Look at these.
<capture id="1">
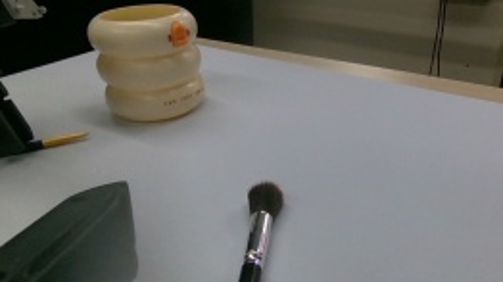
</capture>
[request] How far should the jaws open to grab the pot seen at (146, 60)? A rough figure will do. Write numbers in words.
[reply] Four inches.
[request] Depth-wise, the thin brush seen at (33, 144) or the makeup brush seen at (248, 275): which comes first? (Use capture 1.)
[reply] The makeup brush.
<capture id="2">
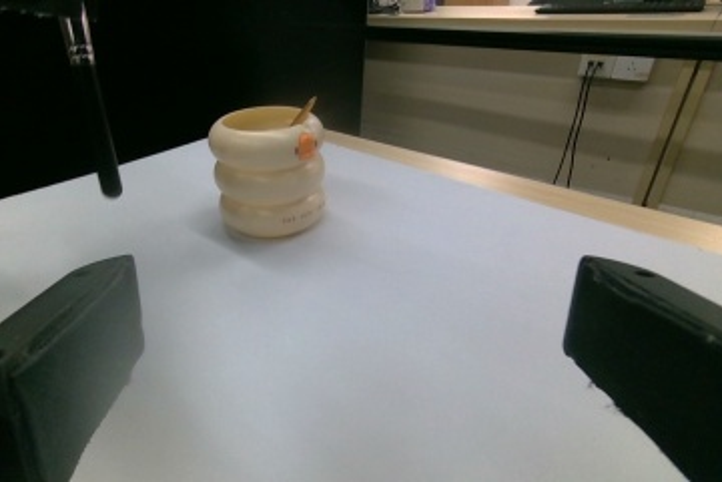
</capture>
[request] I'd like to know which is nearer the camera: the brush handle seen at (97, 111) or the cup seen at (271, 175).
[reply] The brush handle.
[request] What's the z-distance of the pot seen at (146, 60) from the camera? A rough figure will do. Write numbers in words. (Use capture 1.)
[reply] Fifteen inches.
